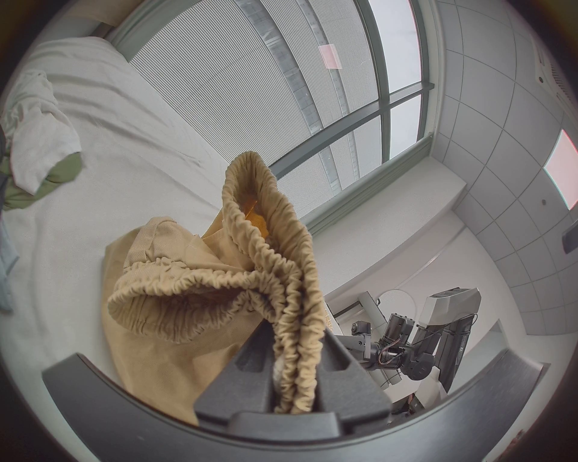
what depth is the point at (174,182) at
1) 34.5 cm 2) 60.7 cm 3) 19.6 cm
1)
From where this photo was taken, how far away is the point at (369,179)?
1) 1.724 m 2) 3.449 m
1)
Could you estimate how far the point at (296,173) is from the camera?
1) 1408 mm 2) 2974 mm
1)
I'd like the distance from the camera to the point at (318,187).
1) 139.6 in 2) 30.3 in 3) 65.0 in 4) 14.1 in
3)
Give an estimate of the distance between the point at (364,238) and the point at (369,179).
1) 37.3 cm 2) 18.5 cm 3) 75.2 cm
3)
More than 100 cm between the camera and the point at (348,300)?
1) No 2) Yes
2)
